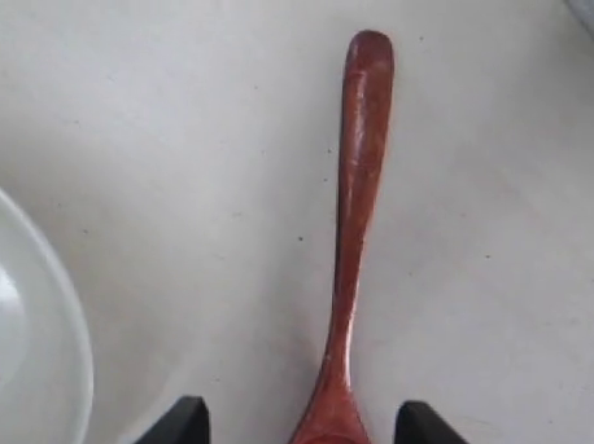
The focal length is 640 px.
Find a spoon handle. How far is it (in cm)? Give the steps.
Pixel: (368, 67)
Endpoints: (342, 380), (372, 31)
Size in pixels = sqrt((372 - 342)**2 + (380 - 31)**2) = 350 px
Real size ~ 11.5 cm
Distance from the camera = focal length * real size / size in pixels = 640 * 11.5 / 350 = 21.0 cm
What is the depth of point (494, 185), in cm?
21.5
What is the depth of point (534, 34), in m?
0.205
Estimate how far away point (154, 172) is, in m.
0.206
